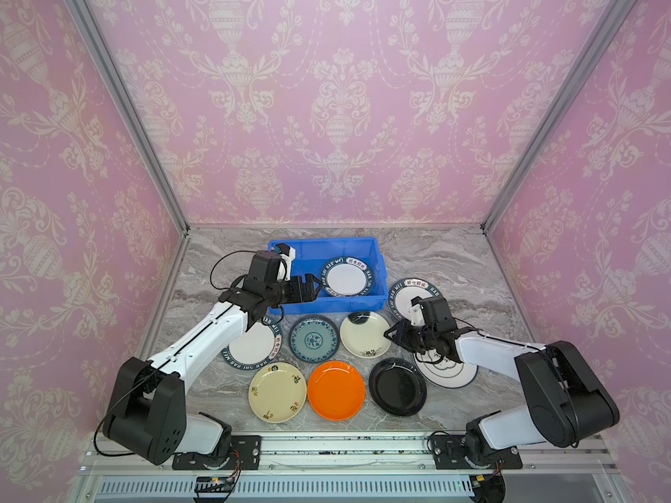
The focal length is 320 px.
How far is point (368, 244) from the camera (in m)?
1.079
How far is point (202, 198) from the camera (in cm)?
118.1
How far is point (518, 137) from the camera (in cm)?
98.6
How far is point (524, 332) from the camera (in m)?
0.954
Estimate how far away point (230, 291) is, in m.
0.633
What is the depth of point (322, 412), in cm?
80.1
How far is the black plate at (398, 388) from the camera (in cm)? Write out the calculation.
Real span ≈ 15.5 cm
Opposite edges: (368, 388), (428, 388)
Apparent span = 428 − 368 = 60 px
Distance from the camera = focal length × real span ÷ apparent span = 320 × 15.5 ÷ 60 = 82.7 cm
